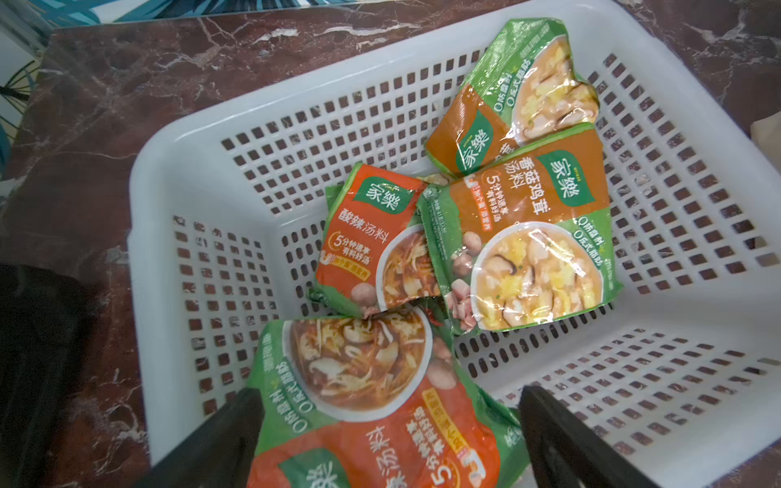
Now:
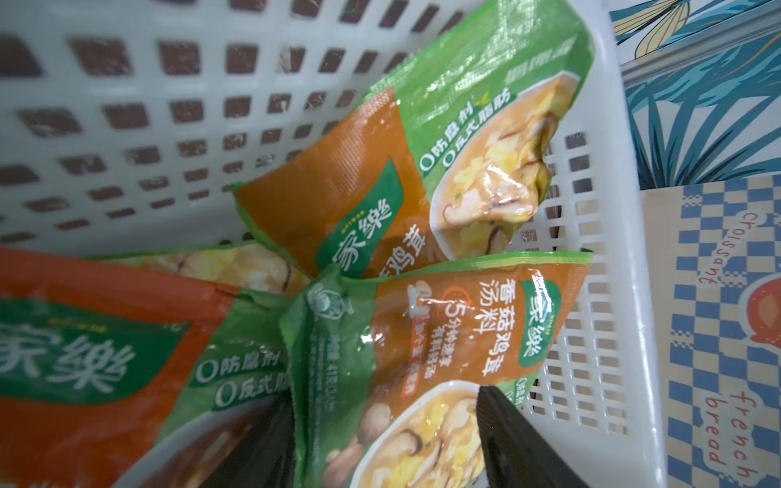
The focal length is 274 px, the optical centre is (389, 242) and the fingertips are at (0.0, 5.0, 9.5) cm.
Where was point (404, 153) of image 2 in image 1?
[484, 105]
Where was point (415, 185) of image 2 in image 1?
[497, 119]
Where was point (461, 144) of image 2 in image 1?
[514, 92]
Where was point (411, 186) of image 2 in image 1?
[495, 120]
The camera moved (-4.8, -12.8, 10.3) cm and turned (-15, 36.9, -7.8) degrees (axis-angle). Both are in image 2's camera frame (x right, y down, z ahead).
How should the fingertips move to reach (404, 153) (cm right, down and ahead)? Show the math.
In image 1: (484, 105)
Lens distortion: small, but non-square pixels can throw off triangulation
Depth ≈ 8.8 cm
Right of the camera ≈ 0.5 cm
Down from the camera ≈ -2.7 cm
Offset = (right, down, depth) − fingertips = (0.5, -2.7, 8.8) − (0.0, 5.0, 9.5) = (0.5, -7.7, -0.7) cm
Between the fingers? no
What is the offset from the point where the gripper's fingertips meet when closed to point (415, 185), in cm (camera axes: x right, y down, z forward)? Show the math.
In image 1: (497, 119)
Lens distortion: small, but non-square pixels can throw off triangulation
Depth ≈ 10.1 cm
Right of the camera = (x − centre x) × depth / focal length = (415 − 389) × 10.1 / 274 = 1.0 cm
Down from the camera = (y − centre y) × depth / focal length = (185 − 242) × 10.1 / 274 = -2.1 cm
Offset = (right, down, depth) − fingertips = (1.0, -2.1, 10.1) − (0.0, 5.0, 9.5) = (1.0, -7.1, 0.6) cm
Between the fingers? no
